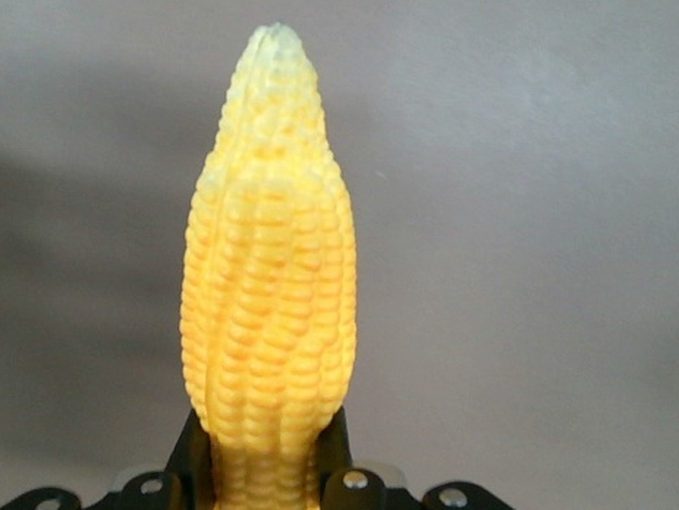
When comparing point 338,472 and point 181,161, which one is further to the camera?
point 181,161

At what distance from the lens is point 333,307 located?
0.13 m

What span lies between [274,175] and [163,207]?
26.4cm

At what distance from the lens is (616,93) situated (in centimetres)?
33.7

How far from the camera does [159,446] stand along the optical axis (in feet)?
1.35

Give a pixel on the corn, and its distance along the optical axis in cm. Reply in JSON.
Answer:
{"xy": [267, 315], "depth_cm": 12.5}

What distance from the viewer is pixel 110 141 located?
1.158 ft

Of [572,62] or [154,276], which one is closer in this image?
[572,62]

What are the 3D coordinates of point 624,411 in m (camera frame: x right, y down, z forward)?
(0.189, 0.104, 0.394)

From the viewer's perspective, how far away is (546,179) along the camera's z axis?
352 millimetres

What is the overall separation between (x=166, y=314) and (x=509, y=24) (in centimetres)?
28.4

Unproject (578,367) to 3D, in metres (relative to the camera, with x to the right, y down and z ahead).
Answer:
(0.157, 0.073, 0.386)

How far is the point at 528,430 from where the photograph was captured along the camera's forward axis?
400 millimetres

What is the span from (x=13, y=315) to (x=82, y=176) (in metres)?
0.12

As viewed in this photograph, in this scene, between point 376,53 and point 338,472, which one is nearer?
point 338,472

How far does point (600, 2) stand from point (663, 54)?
0.05m

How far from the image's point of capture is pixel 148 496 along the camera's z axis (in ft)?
0.37

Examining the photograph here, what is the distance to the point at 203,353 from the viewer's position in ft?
0.44
